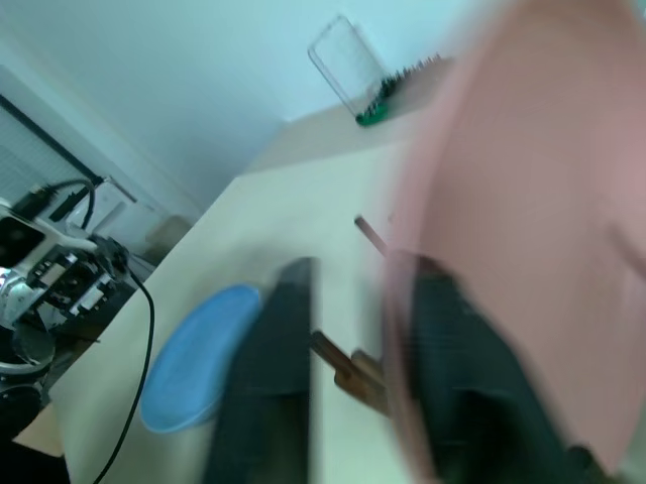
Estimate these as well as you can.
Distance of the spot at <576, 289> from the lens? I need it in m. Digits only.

0.161

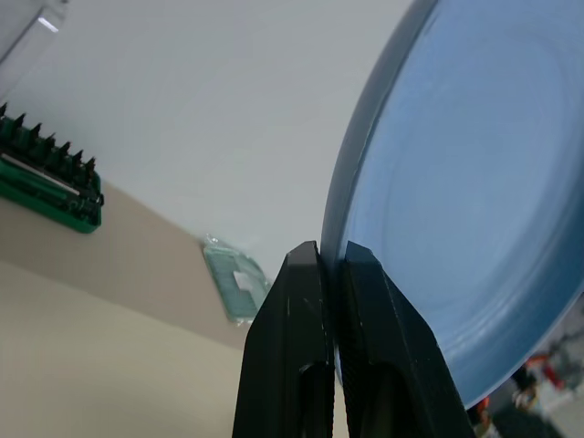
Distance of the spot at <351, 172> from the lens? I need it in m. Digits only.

0.074

